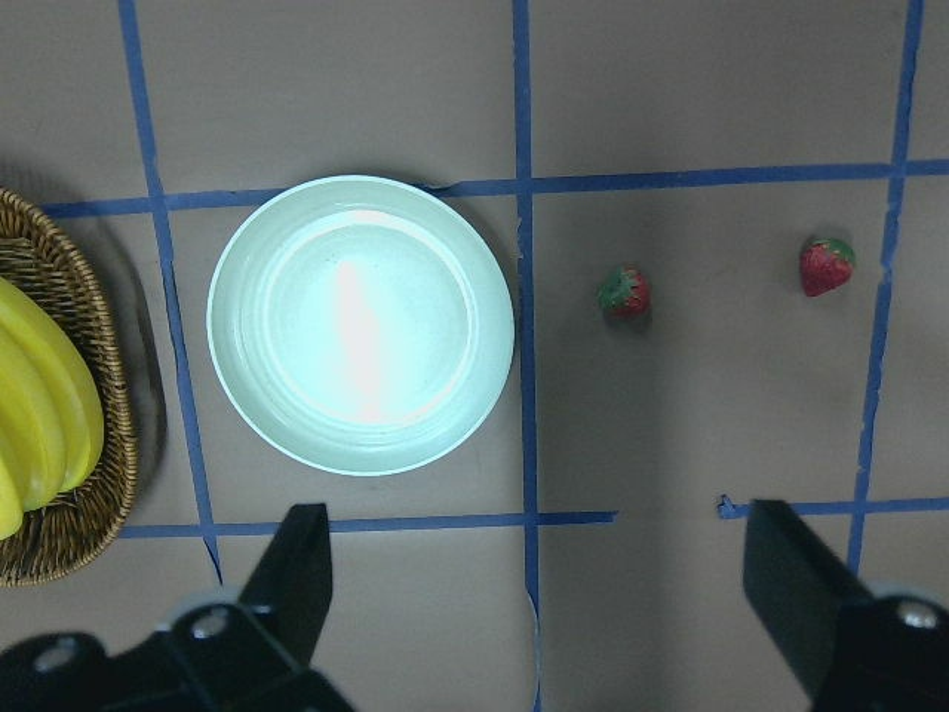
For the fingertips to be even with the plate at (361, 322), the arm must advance 30.7 cm.
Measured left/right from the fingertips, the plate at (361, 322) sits 10.2 cm left.
